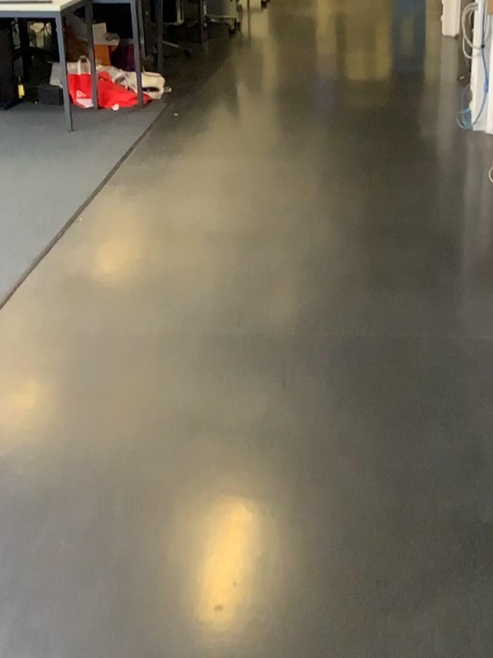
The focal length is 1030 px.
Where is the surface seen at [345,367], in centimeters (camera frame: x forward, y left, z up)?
(327, -32, -12)

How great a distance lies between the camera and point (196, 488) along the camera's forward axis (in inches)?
107

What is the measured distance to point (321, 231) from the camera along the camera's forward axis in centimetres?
435

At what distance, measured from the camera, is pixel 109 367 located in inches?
131

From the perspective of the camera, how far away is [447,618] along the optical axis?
2.24 meters

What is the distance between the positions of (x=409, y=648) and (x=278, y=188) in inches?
119

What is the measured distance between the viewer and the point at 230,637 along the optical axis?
7.26ft

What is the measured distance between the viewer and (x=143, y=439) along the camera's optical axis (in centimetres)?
293

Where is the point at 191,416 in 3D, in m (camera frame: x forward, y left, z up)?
(3.04, 0.16, -0.25)

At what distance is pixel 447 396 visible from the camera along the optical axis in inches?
122

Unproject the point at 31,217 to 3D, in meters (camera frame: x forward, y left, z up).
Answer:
(4.59, 0.96, 0.50)

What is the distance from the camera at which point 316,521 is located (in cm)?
256

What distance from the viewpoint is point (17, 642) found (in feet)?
7.30
